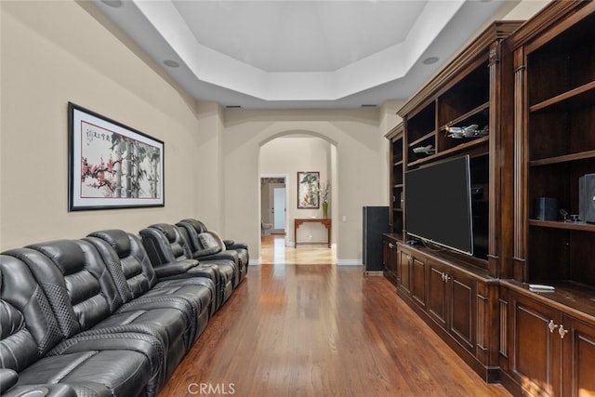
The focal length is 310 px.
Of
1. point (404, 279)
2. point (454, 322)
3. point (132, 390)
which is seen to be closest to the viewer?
point (132, 390)

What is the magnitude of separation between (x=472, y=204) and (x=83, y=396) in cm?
330

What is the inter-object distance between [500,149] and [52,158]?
3671 millimetres

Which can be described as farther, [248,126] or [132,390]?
[248,126]

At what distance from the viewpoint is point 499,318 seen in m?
2.34

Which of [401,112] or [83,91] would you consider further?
[401,112]

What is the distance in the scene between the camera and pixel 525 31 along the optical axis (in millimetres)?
2213

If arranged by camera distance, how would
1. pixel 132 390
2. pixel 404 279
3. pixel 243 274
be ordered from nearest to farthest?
pixel 132 390, pixel 404 279, pixel 243 274

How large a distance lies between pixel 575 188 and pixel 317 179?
25.1 ft

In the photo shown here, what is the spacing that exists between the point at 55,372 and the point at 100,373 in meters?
0.27

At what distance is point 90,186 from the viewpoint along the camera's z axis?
3074mm

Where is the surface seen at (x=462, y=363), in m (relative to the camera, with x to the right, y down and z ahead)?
(1.42, 1.42, 2.63)

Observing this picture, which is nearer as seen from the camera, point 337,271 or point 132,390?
point 132,390

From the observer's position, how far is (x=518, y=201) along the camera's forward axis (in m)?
2.29

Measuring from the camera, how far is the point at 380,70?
508 centimetres

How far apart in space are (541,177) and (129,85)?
14.2 feet

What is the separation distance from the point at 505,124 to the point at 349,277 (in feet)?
12.7

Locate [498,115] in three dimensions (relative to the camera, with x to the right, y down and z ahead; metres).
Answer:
(1.57, -0.65, 2.39)

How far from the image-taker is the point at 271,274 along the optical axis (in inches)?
227

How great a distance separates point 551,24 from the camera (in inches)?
80.3

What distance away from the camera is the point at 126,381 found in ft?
5.28

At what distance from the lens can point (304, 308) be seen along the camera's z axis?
3.98 metres

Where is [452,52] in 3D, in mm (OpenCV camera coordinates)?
(2045, -1928, 4043)
